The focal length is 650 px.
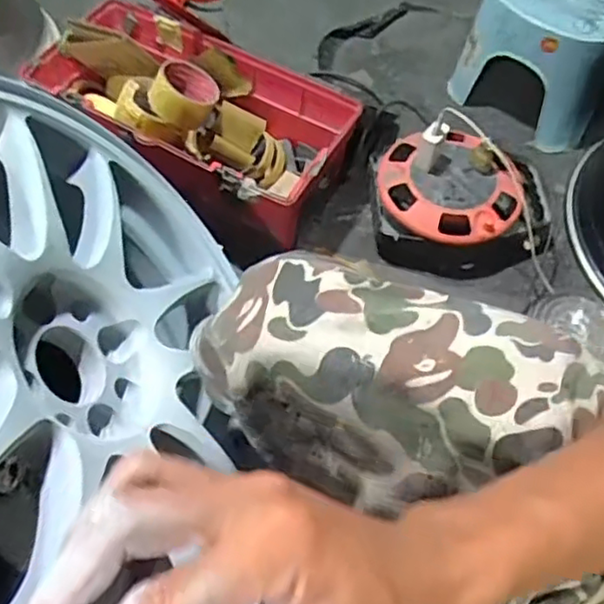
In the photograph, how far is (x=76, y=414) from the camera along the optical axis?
0.46 metres

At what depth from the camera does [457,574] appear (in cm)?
24.4

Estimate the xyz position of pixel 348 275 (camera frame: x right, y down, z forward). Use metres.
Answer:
(0.029, -0.017, 0.403)

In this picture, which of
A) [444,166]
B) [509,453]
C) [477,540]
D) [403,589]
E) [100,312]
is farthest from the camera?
[444,166]

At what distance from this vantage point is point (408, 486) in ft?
1.29

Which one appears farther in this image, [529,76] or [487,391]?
[529,76]

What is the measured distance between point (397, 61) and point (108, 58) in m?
0.49

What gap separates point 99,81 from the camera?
0.96 m

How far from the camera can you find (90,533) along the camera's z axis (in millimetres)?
210

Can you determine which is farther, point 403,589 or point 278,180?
point 278,180

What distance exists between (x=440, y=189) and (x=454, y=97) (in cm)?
32.0

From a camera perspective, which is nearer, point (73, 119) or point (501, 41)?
point (73, 119)

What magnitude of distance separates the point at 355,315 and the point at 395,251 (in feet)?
1.80

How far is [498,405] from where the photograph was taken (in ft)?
1.21

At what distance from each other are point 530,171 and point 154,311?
0.66 m

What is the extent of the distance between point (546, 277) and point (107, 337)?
0.63 metres

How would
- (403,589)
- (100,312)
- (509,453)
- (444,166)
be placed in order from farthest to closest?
(444,166) → (100,312) → (509,453) → (403,589)

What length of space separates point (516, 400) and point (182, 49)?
786 millimetres

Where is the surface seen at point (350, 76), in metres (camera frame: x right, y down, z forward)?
(0.086, -0.399, 1.132)

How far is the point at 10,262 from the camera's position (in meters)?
0.43

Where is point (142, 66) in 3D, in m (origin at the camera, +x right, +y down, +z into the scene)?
(-0.227, -0.336, 0.923)

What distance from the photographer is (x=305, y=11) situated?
1.25 meters

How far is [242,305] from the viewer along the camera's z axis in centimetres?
40.2
